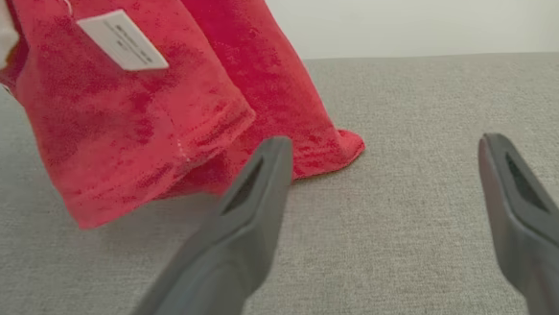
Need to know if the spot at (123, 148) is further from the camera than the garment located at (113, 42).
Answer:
Yes.
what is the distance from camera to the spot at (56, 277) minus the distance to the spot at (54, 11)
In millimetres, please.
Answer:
Approx. 83 millimetres.
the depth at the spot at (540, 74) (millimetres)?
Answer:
Approx. 439 millimetres.
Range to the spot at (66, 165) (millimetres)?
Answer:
Approx. 247 millimetres.
